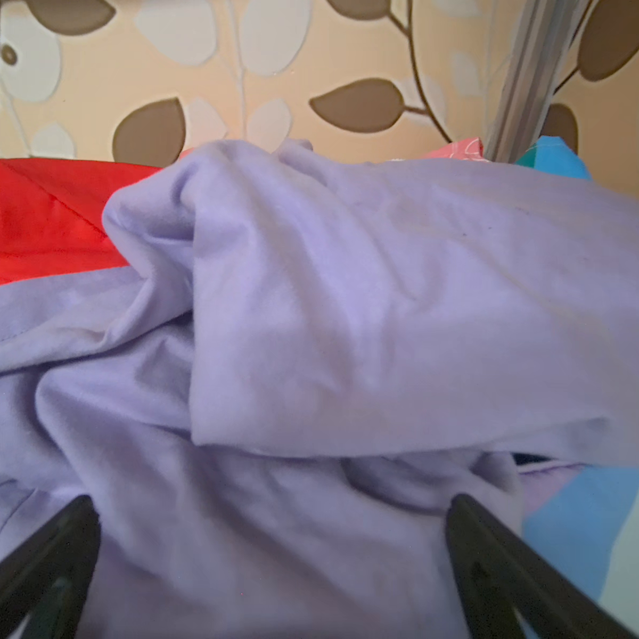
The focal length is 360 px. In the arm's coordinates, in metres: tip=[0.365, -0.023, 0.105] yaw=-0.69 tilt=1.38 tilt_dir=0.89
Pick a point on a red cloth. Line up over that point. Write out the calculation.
Red cloth: at (14, 224)
Spot straight below the gripper: (270, 542)
Offset right in the picture ~ -0.138 m
Offset up in the picture ~ 0.142 m
Picture right, in the arm's axes = (cos(yaw), sin(yaw)) = (cos(-0.69), sin(-0.69)) = (0.771, -0.637)
Picture up, in the arm's axes = (-sin(yaw), cos(yaw)) = (0.637, 0.771)
Move = offset right * picture right + offset up * picture up = -0.138 * (0.771, -0.637) + 0.142 * (0.637, 0.771) = (-0.016, 0.197) m
Goal = tip + move = (0.365, -0.023) + (-0.016, 0.197) = (0.349, 0.174) m
Length of the move = sqrt((-0.016)**2 + 0.197**2) = 0.198 m
Lined up already (within 0.02 m)? 0.198 >= 0.02, so no
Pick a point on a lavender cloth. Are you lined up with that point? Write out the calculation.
Lavender cloth: at (443, 313)
Spot straight below the gripper: (270, 542)
Offset right in the picture ~ 0.068 m
Offset up in the picture ~ 0.061 m
Picture right, in the arm's axes = (cos(yaw), sin(yaw)) = (cos(-0.69), sin(-0.69)) = (0.771, -0.637)
Picture up, in the arm's axes = (-sin(yaw), cos(yaw)) = (0.637, 0.771)
Move = offset right * picture right + offset up * picture up = 0.068 * (0.771, -0.637) + 0.061 * (0.637, 0.771) = (0.091, 0.004) m
Goal = tip + move = (0.365, -0.023) + (0.091, 0.004) = (0.456, -0.019) m
Length of the move = sqrt(0.091**2 + 0.004**2) = 0.091 m
Lined up (within 0.02 m)? 0.091 >= 0.02, so no
